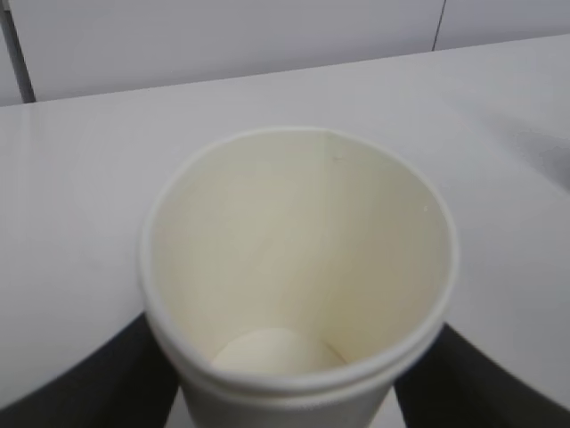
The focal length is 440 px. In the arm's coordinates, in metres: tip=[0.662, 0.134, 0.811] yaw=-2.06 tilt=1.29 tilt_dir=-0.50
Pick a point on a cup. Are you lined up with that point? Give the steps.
Cup: pixel (299, 249)
Going straight down, the gripper lands at: (286, 398)
Error right in the picture ≈ 0.001 m
Error up in the picture ≈ 0.022 m
Picture right, in the arm's axes = (cos(yaw), sin(yaw)) = (cos(-2.06), sin(-2.06)) = (-0.470, -0.883)
Picture up, in the arm's axes = (-sin(yaw), cos(yaw)) = (0.883, -0.470)
Move = error right · picture right + error up · picture up = 0.001 · (-0.470, -0.883) + 0.022 · (0.883, -0.470) = (0.019, -0.011) m
Goal = tip + move = (0.662, 0.134) + (0.019, -0.011) = (0.681, 0.123) m
Length of the move = √(0.019² + (-0.011)²) = 0.022 m
Lined up (within 0.02 m)? 0.022 ≥ 0.02, so no
